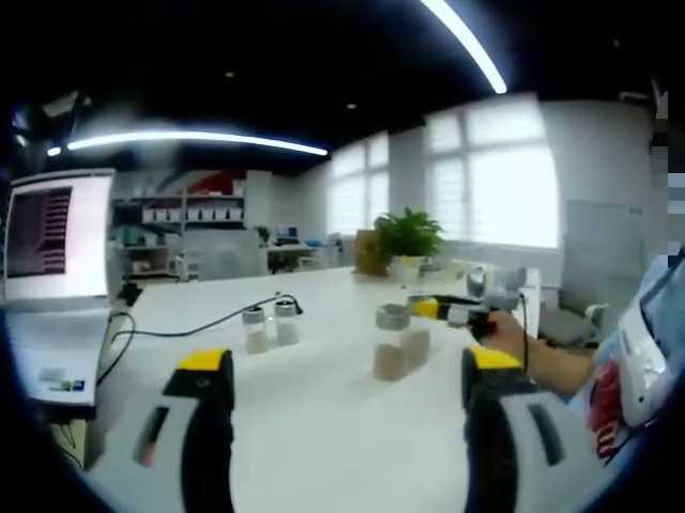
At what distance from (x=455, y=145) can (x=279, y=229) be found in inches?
112.64

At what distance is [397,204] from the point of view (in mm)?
3135

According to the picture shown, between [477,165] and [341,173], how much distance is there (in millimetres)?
2665

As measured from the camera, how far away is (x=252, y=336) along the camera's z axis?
388 mm

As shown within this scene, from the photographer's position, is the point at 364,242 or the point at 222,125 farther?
the point at 222,125

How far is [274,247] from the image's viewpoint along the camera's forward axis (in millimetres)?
3088

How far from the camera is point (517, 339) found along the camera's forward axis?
0.246m

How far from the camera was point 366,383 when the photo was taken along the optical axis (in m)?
0.323

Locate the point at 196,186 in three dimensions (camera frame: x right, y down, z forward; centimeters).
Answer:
(-346.4, -153.8, 406.3)

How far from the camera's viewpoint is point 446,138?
2.411m

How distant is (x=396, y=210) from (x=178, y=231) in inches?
174.40

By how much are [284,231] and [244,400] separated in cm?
341.3

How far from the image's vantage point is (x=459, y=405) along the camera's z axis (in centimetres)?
24.2

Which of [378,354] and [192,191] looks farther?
[192,191]

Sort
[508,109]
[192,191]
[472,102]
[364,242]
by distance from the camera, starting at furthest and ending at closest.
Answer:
1. [192,191]
2. [472,102]
3. [508,109]
4. [364,242]

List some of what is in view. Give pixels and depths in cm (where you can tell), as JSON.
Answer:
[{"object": "laptop", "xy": [52, 251]}, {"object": "potted plant", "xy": [405, 233], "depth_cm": 105.3}, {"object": "black cable", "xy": [185, 333]}]

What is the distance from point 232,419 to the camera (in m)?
0.205

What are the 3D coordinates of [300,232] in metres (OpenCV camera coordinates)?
(-1.191, -0.532, 5.419)
